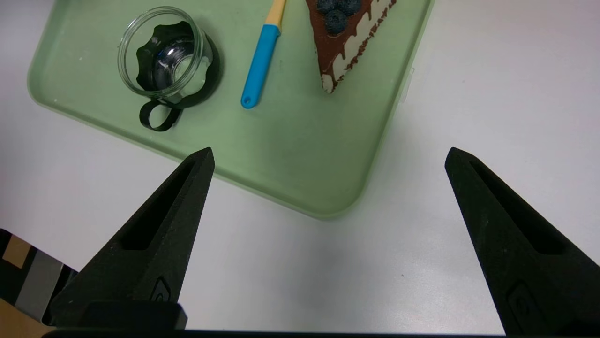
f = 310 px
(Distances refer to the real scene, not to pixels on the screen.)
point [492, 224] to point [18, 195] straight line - 44.2 centimetres
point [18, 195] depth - 33.2 centimetres
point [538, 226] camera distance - 7.5 centimetres
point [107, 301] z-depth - 6.1 centimetres
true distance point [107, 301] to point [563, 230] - 27.0 centimetres
